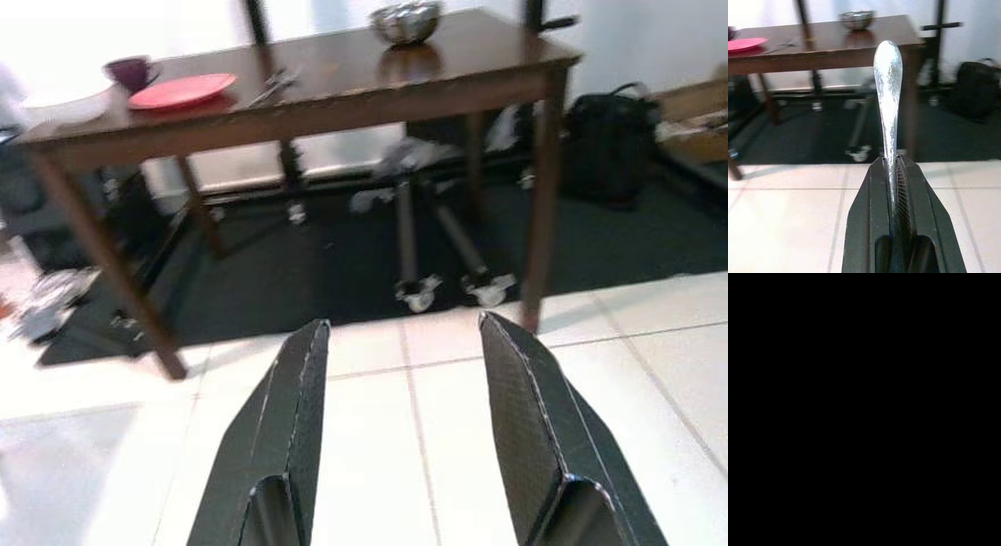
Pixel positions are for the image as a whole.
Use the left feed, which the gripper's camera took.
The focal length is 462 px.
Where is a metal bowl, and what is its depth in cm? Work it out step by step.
Location: (407, 20)
Edges: (373, 29), (440, 17)
Span in the image = sqrt((440 - 373)**2 + (29 - 17)**2) = 68 px
Actual span ~ 14.2 cm
Depth = focal length * actual span / span in the image = 462 * 14.2 / 68 = 96.5 cm
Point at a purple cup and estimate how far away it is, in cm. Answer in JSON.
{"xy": [133, 70], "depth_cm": 92.0}
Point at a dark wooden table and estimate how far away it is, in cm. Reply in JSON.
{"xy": [340, 98], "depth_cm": 74.1}
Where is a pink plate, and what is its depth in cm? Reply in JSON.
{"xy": [183, 92], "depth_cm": 86.4}
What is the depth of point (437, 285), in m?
1.223
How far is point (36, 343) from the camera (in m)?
1.307
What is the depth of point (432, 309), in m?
1.220
